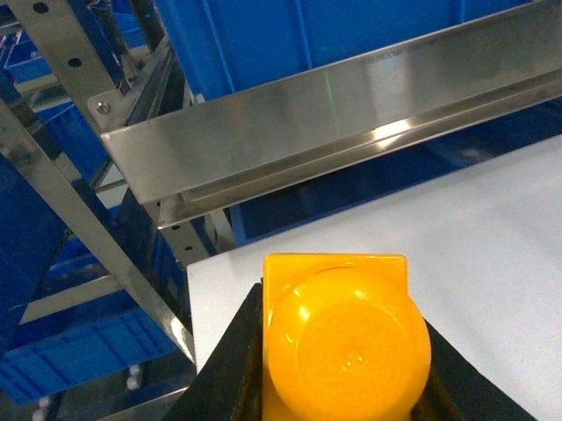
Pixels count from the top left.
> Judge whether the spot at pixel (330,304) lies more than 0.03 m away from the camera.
Yes
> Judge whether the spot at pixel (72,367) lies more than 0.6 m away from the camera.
Yes
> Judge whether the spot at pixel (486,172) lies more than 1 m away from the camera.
No
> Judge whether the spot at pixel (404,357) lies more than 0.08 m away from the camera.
No
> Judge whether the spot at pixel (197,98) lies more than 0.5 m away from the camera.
No
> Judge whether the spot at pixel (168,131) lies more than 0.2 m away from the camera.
Yes
